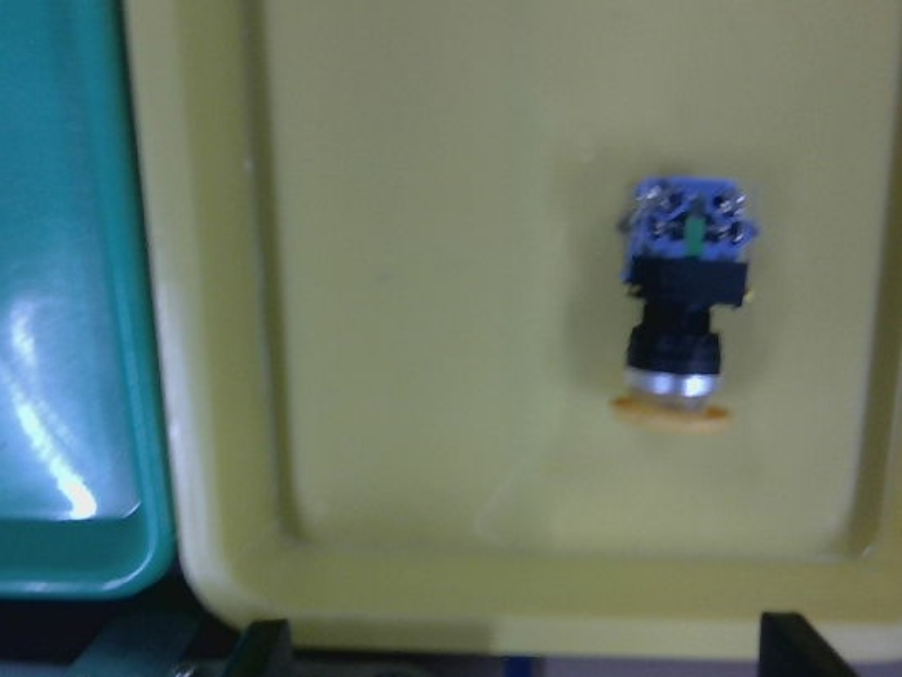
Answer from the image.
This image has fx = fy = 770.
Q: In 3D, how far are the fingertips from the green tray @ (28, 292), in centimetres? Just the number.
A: 20.7
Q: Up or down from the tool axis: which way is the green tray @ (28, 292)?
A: up
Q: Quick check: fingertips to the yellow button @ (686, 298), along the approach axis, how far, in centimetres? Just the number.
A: 7.7
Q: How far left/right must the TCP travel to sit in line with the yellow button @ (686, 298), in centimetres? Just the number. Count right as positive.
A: +5.4
